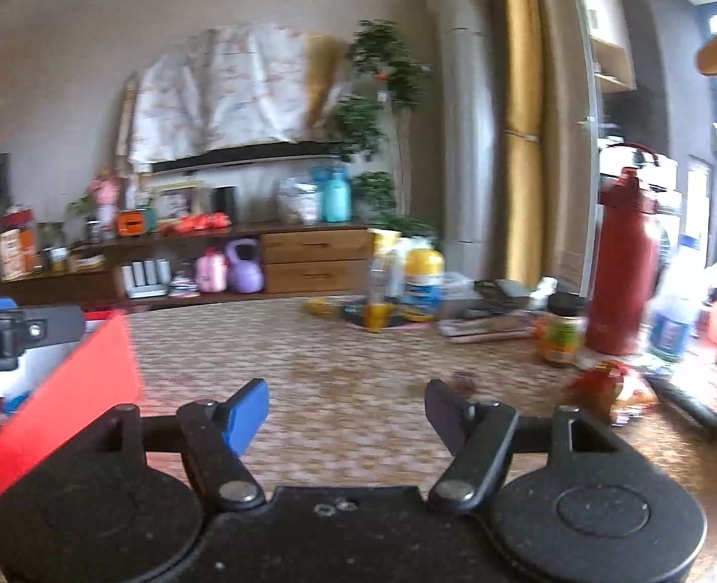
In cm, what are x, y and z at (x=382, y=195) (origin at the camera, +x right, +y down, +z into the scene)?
(11.8, -46.5, 175.0)

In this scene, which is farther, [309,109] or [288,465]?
[309,109]

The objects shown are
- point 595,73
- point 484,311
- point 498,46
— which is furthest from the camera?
point 498,46

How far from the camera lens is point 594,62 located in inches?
43.05

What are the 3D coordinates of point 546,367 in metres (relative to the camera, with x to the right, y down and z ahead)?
(0.243, 0.096, 0.424)

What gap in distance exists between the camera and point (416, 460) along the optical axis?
0.290m

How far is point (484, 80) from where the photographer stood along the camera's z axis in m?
1.399

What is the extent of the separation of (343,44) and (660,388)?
192.4cm

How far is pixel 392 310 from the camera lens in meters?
0.590

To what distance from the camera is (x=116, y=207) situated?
174.5 centimetres

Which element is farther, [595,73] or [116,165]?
[116,165]

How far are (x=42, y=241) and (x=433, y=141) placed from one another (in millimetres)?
2494

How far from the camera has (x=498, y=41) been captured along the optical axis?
1322 mm

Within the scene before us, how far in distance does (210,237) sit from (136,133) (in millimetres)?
749

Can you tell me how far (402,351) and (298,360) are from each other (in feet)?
0.451

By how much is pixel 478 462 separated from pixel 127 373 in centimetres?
40.7

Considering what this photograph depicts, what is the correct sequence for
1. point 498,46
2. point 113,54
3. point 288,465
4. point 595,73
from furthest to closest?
point 113,54 > point 498,46 > point 595,73 > point 288,465

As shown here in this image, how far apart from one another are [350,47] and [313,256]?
103.5cm

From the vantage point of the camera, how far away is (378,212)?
1773mm

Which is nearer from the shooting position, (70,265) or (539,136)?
(539,136)

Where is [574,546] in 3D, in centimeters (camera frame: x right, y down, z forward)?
(3.3, 3.9, 3.9)

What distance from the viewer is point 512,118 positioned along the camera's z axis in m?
1.380

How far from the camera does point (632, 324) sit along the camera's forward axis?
0.409 m
